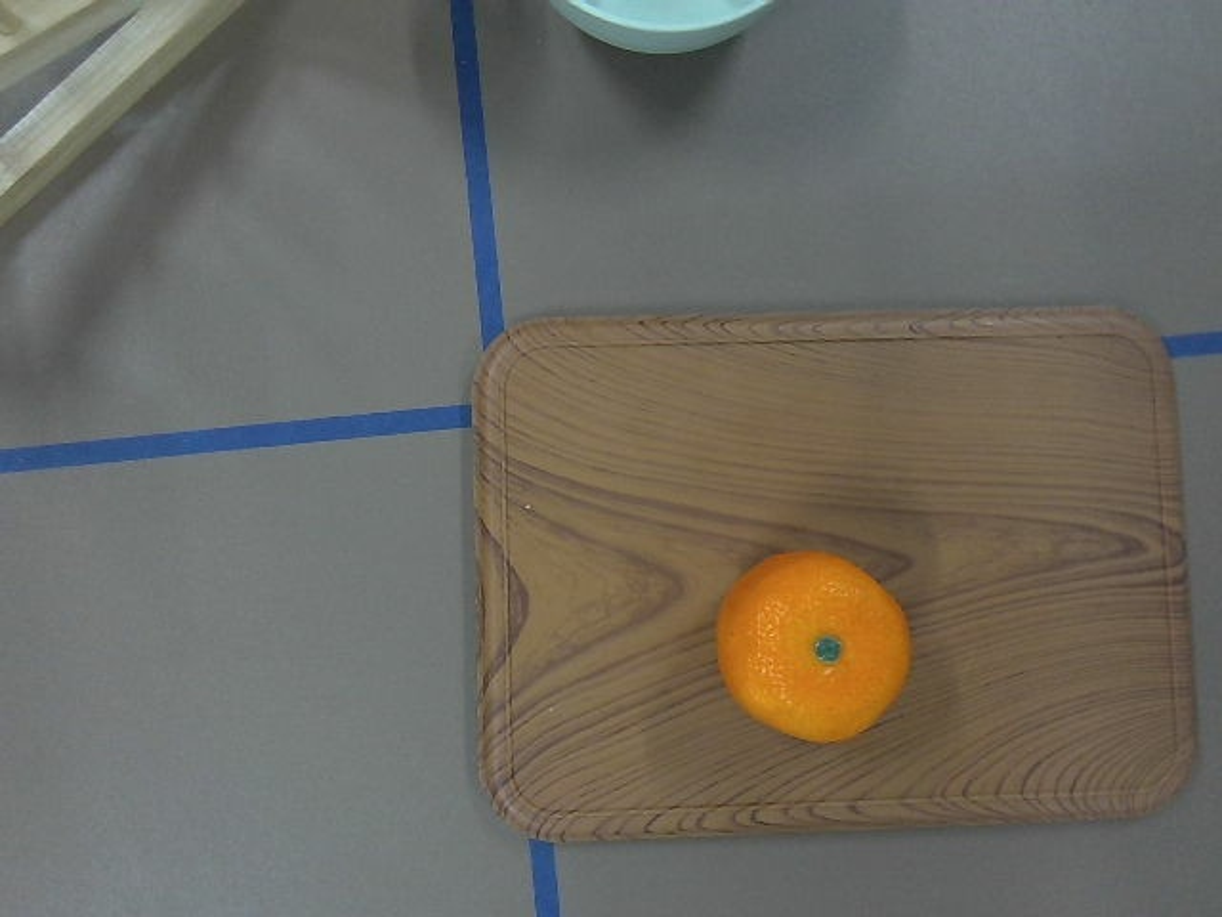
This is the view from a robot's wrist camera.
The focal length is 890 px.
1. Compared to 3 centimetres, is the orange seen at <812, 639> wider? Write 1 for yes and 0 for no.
1
